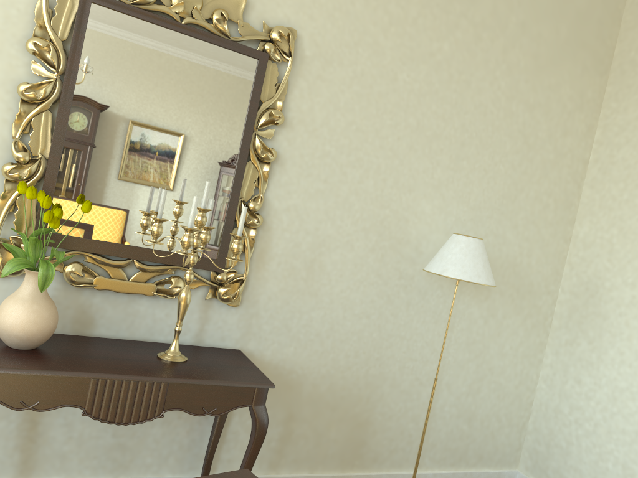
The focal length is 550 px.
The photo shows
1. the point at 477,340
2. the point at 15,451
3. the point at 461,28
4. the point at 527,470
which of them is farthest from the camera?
the point at 527,470

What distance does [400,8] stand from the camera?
2.90 meters

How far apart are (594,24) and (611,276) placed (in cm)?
160

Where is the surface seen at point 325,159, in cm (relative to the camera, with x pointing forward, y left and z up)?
(282, -3, 41)

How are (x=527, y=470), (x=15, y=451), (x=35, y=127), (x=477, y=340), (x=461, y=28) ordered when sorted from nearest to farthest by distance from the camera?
(x=35, y=127), (x=15, y=451), (x=461, y=28), (x=477, y=340), (x=527, y=470)

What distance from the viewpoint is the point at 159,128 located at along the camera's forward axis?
2405 mm

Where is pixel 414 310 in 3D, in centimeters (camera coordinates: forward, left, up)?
(319, -55, -42)

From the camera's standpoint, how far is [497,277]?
343 centimetres

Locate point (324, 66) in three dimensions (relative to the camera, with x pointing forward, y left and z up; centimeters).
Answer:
(276, -3, 86)

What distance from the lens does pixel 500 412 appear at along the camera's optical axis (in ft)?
11.8

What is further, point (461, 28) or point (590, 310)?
point (590, 310)

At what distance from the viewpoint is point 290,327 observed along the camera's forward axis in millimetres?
2856

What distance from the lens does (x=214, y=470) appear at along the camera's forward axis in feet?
9.11

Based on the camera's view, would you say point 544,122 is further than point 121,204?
Yes

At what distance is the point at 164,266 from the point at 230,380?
2.09ft

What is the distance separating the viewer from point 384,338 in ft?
10.2

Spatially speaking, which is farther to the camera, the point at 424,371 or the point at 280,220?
the point at 424,371

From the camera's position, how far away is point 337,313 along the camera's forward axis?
2.97 metres

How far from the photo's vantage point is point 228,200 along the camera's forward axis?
8.46 feet

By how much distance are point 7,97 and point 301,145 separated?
4.21 feet

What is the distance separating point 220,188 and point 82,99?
68cm

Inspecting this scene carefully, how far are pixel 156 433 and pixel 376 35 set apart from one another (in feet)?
7.41

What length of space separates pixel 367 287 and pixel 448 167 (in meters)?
0.84
